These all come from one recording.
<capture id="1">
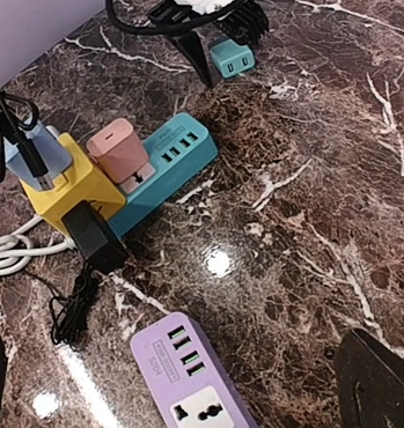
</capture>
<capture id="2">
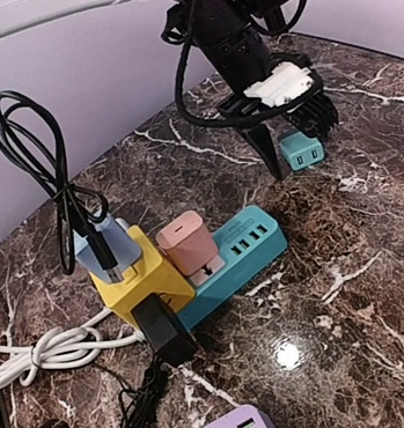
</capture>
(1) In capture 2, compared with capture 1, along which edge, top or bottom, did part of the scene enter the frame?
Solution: top
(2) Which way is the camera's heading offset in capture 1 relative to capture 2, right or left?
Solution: right
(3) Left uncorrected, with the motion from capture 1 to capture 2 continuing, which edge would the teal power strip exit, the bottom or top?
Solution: bottom
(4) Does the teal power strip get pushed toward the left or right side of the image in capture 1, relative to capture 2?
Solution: left
